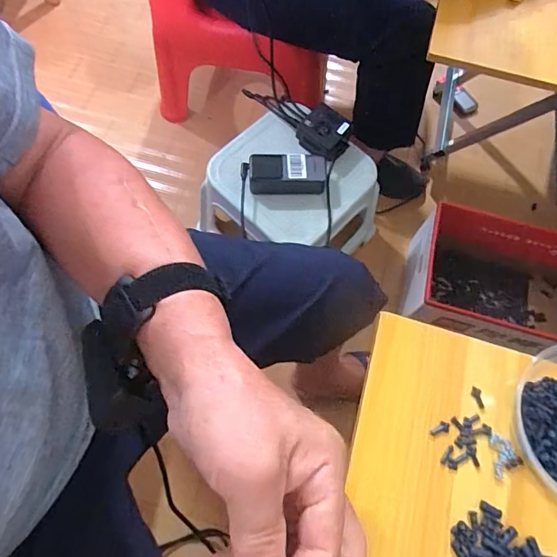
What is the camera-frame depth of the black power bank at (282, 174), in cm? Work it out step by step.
Edge pixels: (248, 175), (326, 173)
Physical size across the line of sight ≈ 13.5 cm
Apparent size = √((326 − 248)² + (175 − 173)²) = 78 px
Focal length ≈ 460 px
Distance from the camera = focal length × physical size / apparent size = 460 × 13.5 / 78 = 79.6 cm
